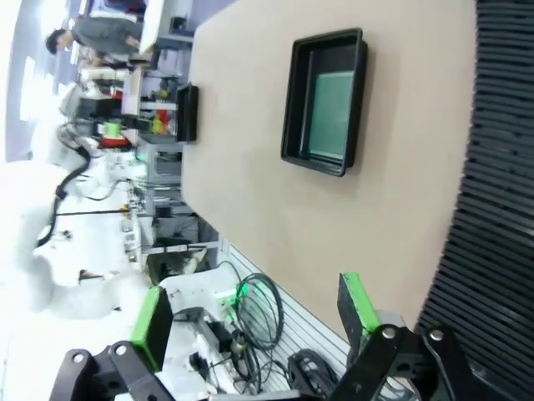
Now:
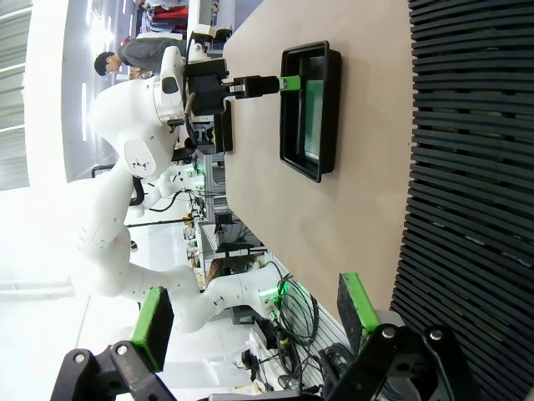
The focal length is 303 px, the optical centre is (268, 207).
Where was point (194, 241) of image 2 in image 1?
[132, 233]
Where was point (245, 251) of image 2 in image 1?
[184, 247]
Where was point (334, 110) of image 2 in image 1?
[358, 110]
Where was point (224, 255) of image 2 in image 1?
[162, 250]
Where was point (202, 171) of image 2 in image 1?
[143, 161]
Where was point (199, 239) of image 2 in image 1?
[138, 232]
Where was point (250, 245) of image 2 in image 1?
[188, 240]
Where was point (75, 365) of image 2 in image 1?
on the gripper
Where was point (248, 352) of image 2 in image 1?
[196, 354]
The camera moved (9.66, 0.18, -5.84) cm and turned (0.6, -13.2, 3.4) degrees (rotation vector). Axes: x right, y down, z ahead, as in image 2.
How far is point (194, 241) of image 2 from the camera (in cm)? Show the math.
In image 1: (132, 233)
Lens distortion: too large to triangulate
Depth by eye ~ 265.2 cm
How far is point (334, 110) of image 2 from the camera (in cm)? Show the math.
In image 1: (358, 110)
Lens distortion: too large to triangulate
Depth by eye ~ 38.0 cm
